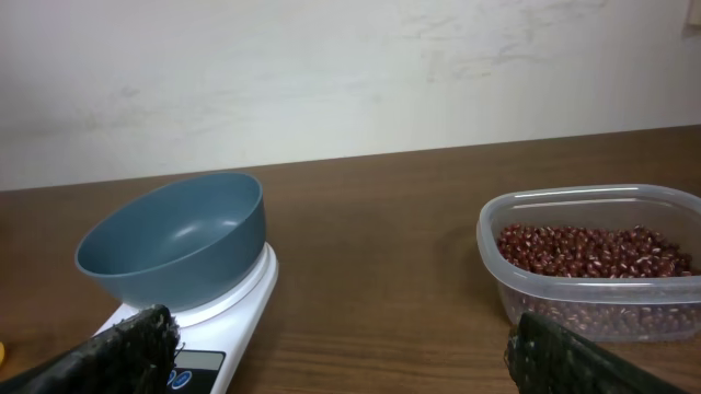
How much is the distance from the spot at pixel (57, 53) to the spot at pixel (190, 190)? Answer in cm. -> Between the spot at pixel (57, 53) and the spot at pixel (190, 190), the distance is 48.8cm.
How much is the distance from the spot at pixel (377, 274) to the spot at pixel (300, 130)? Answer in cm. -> Between the spot at pixel (377, 274) and the spot at pixel (300, 130), the distance is 35.1cm.
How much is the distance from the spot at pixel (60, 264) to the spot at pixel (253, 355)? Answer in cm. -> Between the spot at pixel (60, 264) and the spot at pixel (253, 355), the distance is 37.7cm.
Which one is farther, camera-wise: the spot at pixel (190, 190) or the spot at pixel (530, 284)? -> Between the spot at pixel (530, 284) and the spot at pixel (190, 190), the one that lies farther from the camera is the spot at pixel (190, 190).
